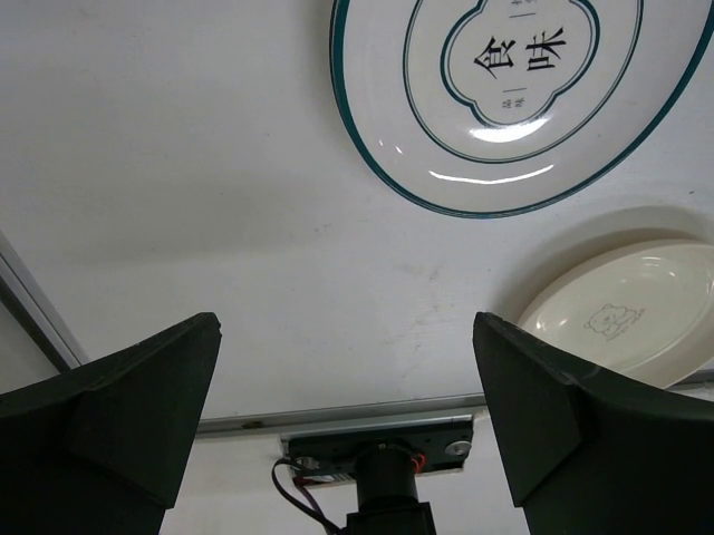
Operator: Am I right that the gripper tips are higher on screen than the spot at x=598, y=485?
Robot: Yes.
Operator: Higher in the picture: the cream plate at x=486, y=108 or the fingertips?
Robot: In the picture, the cream plate at x=486, y=108 appears higher than the fingertips.
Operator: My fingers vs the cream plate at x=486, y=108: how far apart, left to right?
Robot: The left/right displacement of the cream plate at x=486, y=108 relative to the tool tip is 3.0 inches right.
